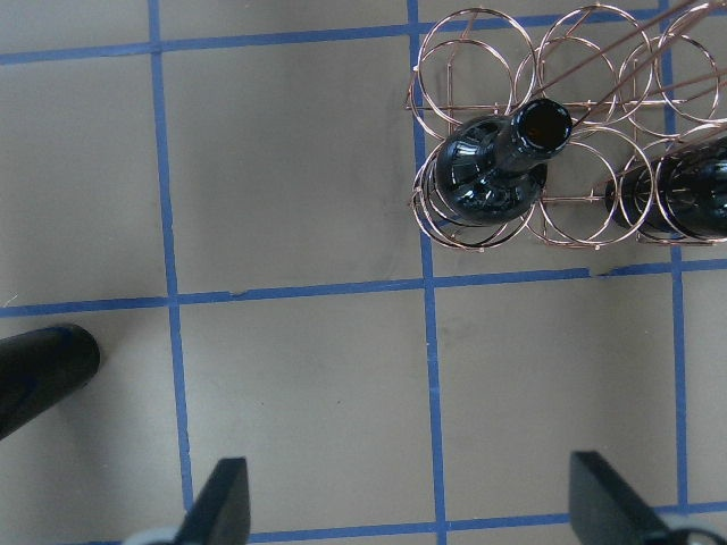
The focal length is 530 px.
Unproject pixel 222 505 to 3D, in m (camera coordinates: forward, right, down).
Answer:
(0.120, -0.034, 0.054)

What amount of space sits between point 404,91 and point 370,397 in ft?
0.964

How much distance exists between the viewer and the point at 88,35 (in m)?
0.490

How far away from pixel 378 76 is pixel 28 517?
1.799ft

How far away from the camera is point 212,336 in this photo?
0.505 metres

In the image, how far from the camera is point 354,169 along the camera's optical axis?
0.497 metres

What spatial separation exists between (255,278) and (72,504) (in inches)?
11.35

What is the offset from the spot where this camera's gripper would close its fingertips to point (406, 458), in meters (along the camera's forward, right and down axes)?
(0.350, 0.024, 0.124)

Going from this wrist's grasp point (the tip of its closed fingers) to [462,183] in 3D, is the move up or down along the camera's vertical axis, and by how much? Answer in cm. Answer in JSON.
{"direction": "up", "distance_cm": 11.4}

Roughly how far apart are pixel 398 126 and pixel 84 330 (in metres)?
0.357

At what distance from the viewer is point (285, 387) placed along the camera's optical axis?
0.507 meters

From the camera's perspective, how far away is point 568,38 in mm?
475

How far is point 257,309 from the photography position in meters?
0.503

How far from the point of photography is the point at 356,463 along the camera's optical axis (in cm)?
51.0

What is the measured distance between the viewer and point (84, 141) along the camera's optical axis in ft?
1.626

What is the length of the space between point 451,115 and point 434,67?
0.047 m

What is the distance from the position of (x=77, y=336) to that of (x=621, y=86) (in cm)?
55.7

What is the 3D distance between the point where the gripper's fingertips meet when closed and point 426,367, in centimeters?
35.1

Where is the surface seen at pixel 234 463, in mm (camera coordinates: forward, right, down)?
(140, -36, 52)

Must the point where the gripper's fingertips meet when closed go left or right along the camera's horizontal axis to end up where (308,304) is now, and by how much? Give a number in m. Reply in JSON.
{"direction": "left", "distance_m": 0.070}

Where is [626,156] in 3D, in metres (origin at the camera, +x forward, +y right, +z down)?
(0.495, 0.242, -0.107)

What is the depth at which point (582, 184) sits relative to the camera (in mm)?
497
